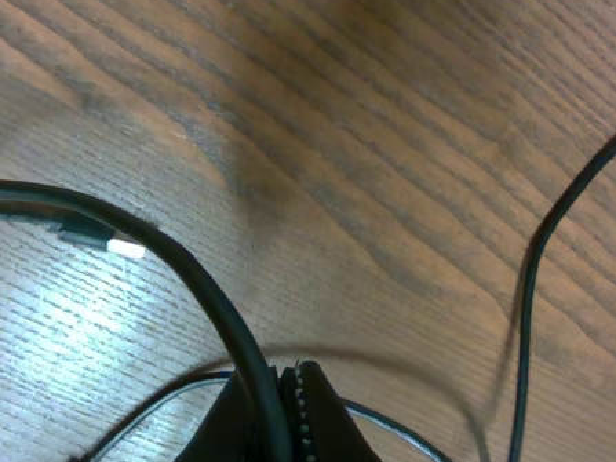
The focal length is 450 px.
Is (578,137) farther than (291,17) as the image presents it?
Yes

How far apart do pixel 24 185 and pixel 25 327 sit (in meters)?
0.058

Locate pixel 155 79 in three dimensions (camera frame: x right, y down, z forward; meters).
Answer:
(-0.056, -0.055, 0.160)

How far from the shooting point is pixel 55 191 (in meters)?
0.155

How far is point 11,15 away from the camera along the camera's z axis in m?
0.146

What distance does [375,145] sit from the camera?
18.1 centimetres

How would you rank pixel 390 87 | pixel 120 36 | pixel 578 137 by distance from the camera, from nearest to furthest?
pixel 120 36, pixel 390 87, pixel 578 137

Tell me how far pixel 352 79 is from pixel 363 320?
0.328 ft

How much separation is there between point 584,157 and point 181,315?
0.605ft

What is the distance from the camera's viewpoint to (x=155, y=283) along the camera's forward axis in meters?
0.175

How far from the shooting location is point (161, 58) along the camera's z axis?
159mm

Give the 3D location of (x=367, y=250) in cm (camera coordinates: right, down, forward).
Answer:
(2.4, 0.8, 18.9)

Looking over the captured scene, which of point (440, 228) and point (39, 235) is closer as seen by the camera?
point (39, 235)

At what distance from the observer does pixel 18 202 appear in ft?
0.521

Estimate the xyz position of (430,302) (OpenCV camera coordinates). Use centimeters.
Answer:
(5.3, 3.1, 20.0)

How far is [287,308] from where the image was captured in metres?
0.188

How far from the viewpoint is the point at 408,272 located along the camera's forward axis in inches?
7.69

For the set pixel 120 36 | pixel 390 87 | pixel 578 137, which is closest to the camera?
pixel 120 36

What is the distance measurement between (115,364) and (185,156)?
9.0 cm

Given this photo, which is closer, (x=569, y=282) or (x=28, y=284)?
(x=28, y=284)

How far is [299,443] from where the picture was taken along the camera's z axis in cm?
7.0

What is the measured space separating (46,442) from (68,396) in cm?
2.3
